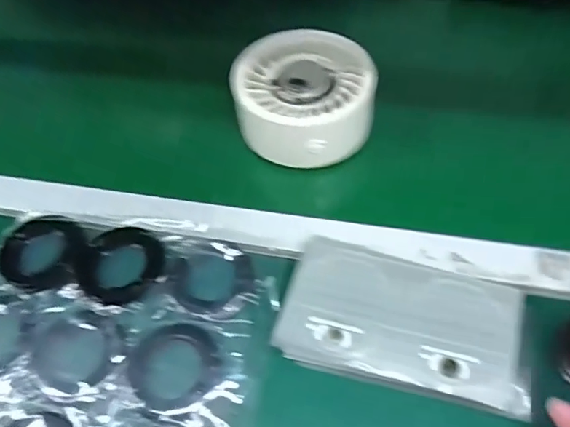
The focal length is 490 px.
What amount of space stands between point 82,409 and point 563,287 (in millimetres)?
400

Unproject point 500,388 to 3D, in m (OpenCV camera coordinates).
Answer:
(0.155, 0.126, 0.345)

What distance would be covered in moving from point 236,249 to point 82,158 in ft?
2.025

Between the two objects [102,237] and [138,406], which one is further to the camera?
[102,237]

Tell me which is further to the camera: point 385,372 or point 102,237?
point 102,237

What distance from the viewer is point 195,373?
389mm

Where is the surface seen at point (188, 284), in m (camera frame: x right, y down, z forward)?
(-0.087, 0.064, 0.441)

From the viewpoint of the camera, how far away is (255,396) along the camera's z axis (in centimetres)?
37.9

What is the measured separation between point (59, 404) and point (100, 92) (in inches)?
27.11

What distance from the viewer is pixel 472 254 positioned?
0.440 metres

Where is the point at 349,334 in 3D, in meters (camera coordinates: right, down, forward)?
(0.050, 0.094, 0.373)

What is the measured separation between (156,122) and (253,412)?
30.04 inches

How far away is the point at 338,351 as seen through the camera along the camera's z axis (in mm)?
370

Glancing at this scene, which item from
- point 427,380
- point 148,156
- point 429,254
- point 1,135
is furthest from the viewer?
point 148,156

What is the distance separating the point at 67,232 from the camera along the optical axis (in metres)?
0.468

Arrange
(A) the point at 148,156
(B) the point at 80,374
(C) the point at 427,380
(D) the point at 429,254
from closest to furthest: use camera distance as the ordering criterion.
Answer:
(C) the point at 427,380, (B) the point at 80,374, (D) the point at 429,254, (A) the point at 148,156

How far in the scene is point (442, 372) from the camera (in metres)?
0.359

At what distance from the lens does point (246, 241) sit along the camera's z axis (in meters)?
0.453

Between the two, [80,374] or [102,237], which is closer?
[80,374]

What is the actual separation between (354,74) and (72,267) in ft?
1.065

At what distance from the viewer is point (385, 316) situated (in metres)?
0.374

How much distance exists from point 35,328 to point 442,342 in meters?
0.339

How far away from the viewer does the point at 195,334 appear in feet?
1.328
